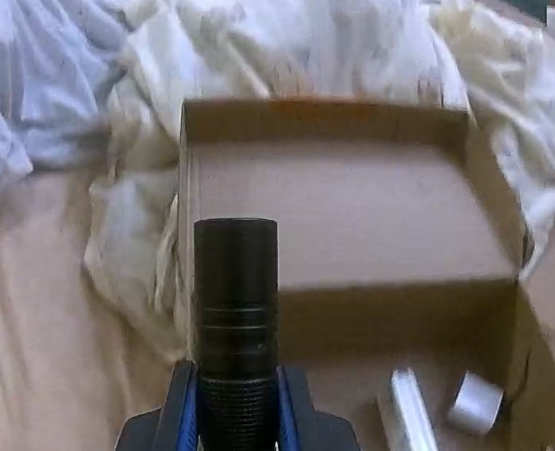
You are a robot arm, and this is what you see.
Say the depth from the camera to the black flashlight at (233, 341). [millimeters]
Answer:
104 mm.
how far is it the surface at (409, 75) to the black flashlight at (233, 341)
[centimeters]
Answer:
48.3 cm.
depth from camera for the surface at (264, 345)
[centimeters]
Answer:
10.7 cm.
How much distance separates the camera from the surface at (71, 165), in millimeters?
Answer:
590 mm.
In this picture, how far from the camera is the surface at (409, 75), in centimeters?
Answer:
51.7 cm.
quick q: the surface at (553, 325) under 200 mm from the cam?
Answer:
No.
